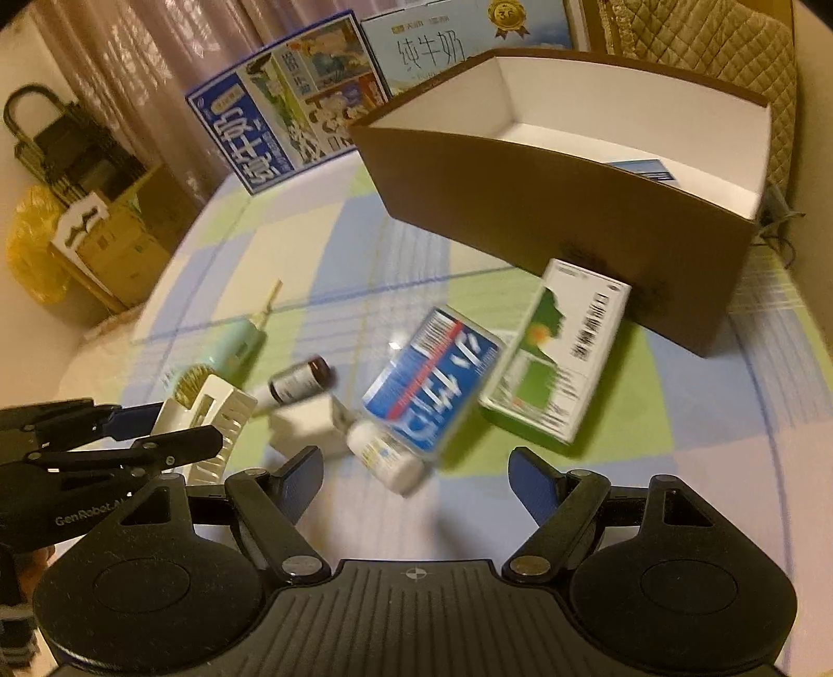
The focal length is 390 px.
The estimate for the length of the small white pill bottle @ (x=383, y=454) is 6 cm.
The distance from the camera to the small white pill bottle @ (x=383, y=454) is 23 cm.
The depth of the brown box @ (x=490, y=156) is 23 cm.
